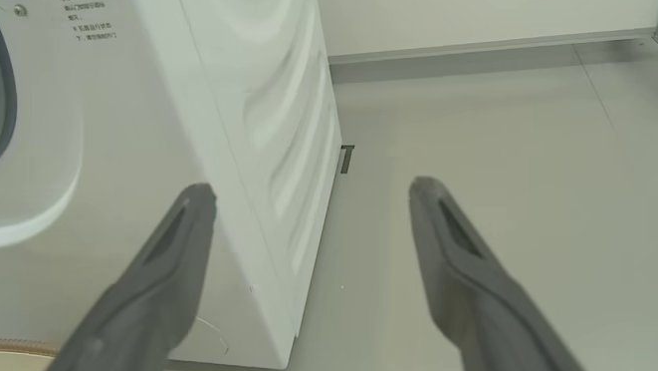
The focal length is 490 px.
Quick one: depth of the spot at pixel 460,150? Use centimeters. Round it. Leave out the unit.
85
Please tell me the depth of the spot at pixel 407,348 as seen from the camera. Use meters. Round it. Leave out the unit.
0.60
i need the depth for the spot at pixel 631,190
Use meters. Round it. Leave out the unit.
0.72
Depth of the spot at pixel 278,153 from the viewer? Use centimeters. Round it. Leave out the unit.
54
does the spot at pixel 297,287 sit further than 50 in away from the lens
No
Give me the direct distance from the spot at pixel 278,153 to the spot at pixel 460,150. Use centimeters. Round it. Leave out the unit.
42
